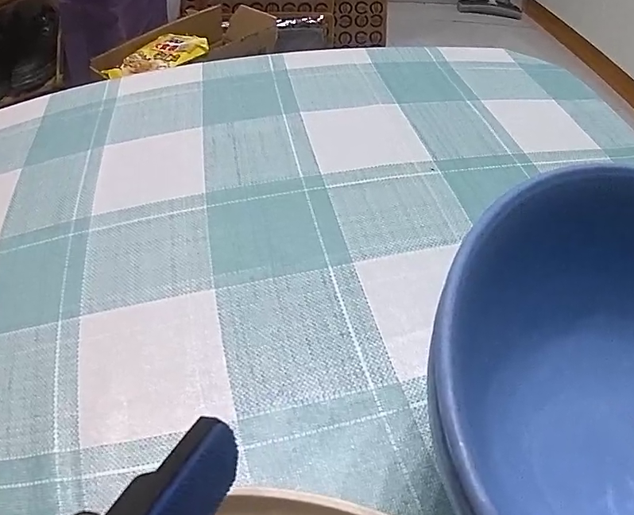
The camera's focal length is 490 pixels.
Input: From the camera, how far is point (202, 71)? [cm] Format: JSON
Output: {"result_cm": 40.2}
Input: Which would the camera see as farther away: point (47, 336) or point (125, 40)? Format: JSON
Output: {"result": "point (125, 40)"}
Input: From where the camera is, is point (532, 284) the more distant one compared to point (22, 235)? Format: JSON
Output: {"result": false}
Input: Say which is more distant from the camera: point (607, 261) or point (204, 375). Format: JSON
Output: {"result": "point (204, 375)"}
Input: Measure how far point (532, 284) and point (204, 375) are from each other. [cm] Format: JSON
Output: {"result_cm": 14.6}
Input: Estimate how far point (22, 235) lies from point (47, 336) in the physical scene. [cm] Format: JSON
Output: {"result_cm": 8.7}
